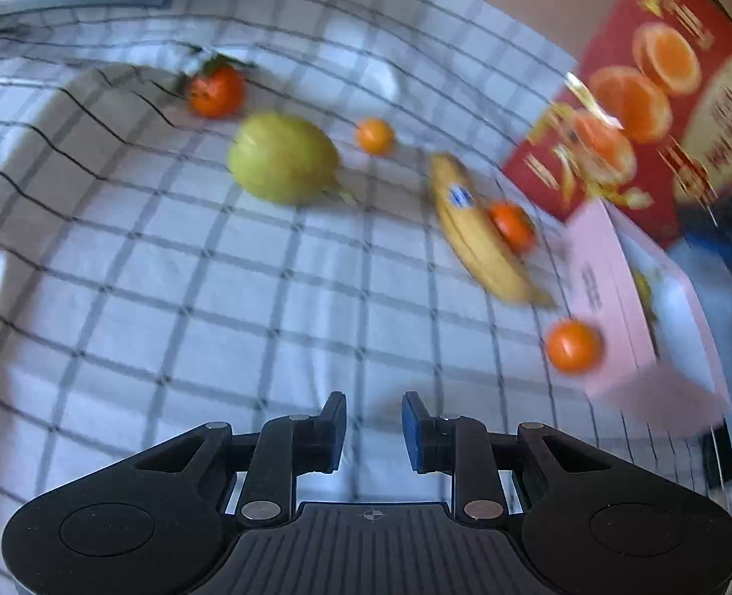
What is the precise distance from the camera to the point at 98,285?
0.540 ft

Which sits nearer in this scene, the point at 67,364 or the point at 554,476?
the point at 554,476

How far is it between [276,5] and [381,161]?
0.191 m

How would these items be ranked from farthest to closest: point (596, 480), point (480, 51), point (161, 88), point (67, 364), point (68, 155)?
1. point (480, 51)
2. point (161, 88)
3. point (68, 155)
4. point (67, 364)
5. point (596, 480)

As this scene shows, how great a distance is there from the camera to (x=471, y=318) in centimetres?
24.9

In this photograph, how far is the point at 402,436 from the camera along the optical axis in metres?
0.184

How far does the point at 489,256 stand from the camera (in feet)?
0.824

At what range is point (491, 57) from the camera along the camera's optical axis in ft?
1.126

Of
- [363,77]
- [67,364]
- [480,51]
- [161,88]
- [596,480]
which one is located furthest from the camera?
[480,51]

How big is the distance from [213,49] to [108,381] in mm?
303

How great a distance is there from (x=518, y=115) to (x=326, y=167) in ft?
0.996

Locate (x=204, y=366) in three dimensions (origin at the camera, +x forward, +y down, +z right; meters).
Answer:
(0.167, 0.032, -0.077)

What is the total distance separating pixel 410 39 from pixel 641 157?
0.268 metres

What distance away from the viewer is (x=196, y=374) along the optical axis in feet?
0.535

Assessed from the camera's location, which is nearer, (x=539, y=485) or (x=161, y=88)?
(x=539, y=485)

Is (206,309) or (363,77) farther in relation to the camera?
(363,77)

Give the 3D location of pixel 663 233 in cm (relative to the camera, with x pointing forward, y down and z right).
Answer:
(35.0, -8.1, 35.7)

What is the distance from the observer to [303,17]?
11.07 inches

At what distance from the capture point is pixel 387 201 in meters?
0.286

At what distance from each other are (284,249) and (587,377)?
244 millimetres

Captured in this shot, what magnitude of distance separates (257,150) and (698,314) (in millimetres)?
485

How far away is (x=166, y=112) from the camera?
246 mm

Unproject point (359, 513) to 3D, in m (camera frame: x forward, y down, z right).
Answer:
(0.060, 0.038, -0.001)
